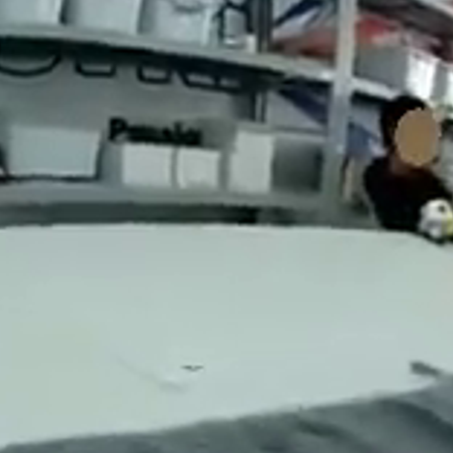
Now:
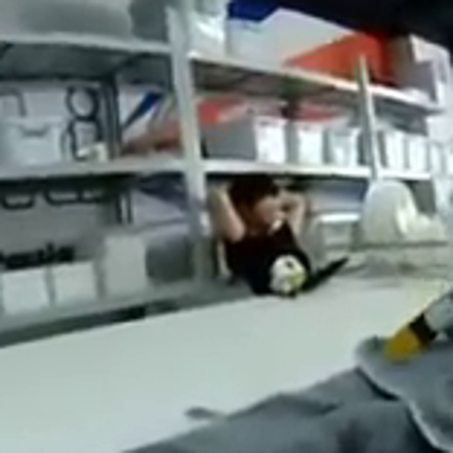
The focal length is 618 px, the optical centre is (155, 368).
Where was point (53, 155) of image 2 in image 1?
[200, 36]
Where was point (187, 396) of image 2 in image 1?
[403, 345]
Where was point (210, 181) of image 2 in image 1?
[356, 100]
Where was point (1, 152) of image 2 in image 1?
[148, 21]
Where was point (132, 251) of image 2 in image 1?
[260, 150]
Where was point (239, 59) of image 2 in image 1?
out of view
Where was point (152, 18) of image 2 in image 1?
out of view
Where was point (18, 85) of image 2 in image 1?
out of view
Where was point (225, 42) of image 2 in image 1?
out of view
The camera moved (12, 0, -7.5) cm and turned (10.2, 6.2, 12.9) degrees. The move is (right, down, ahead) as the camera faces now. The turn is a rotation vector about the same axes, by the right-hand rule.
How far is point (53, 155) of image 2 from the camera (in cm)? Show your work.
Match in image 1: (200, 36)
Lens distortion: too large to triangulate
Estimated depth ≈ 250.5 cm
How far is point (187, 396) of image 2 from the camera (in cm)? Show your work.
Match in image 1: (403, 345)
Lens distortion: too large to triangulate
Estimated depth ≈ 60.4 cm
